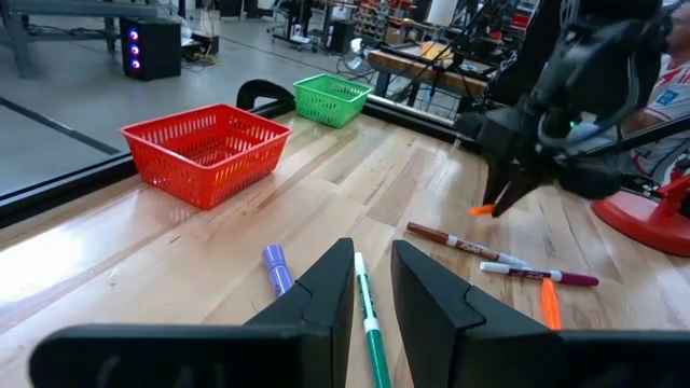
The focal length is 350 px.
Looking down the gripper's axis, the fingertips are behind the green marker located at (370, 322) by 118mm.
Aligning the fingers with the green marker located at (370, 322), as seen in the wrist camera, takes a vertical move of 123mm down.
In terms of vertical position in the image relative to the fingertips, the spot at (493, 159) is further up.
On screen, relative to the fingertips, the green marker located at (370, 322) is lower.
